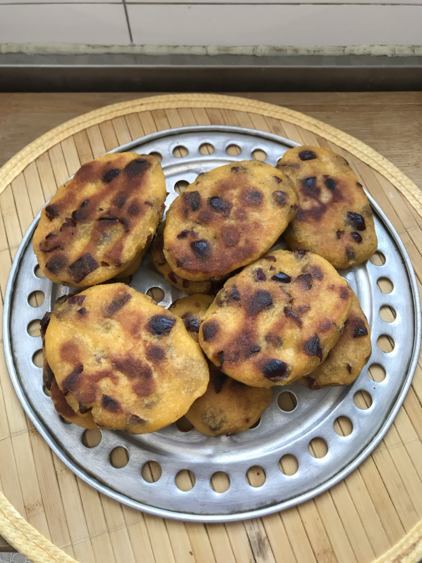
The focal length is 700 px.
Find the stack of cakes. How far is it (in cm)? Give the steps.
Location: (202, 259)
Edges: (45, 335), (374, 239)
Size in pixels = √((374 − 45)² + (335 − 239)²) = 343 px
Real size ≈ 19.3 cm
Depth = focal length × real size / size in pixels = 700 × 19.3 / 343 = 39.4 cm
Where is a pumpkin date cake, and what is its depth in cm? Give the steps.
Location: (123, 359)
Edges: (50, 313), (192, 402)
Size in pixels = √((192 − 50)² + (402 − 313)²) = 168 px
Real size ≈ 8.9 cm
Depth = focal length × real size / size in pixels = 700 × 8.9 / 168 = 37.1 cm
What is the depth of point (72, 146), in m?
0.50
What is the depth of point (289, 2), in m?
0.51
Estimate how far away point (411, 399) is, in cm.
43.8
